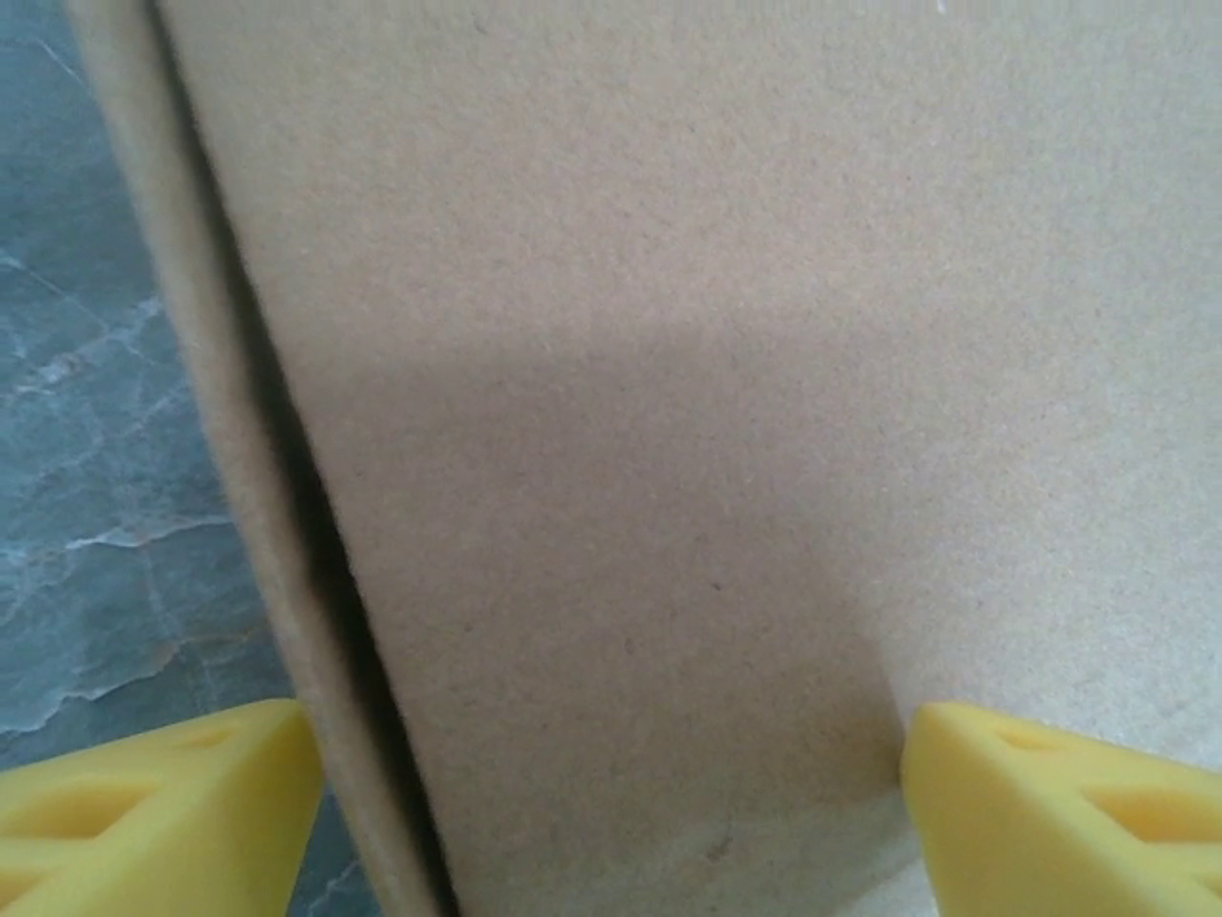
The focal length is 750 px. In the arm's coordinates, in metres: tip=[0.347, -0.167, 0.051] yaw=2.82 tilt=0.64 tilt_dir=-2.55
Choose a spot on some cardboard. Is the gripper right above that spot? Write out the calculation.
Cardboard: pixel (749, 362)
Spot straight below the gripper: (611, 738)
Error right in the image ≈ 0.013 m
Error up in the image ≈ 0.046 m
Image right, in the arm's axes = (cos(yaw), sin(yaw)) = (cos(2.82), sin(2.82)) = (-0.949, 0.316)
Image up, in the arm's axes = (-sin(yaw), cos(yaw)) = (-0.316, -0.949)
Move = error right * image right + error up * image up = 0.013 * (-0.949, 0.316) + 0.046 * (-0.316, -0.949) = (-0.027, -0.040) m
New position = tip + move = (0.347, -0.167) + (-0.027, -0.040) = (0.320, -0.207) m
Length of the move = sqrt((-0.027)^2 + (-0.040)^2) = 0.048 m
Lined up (within 0.02 m)? 0.048 >= 0.02, so no
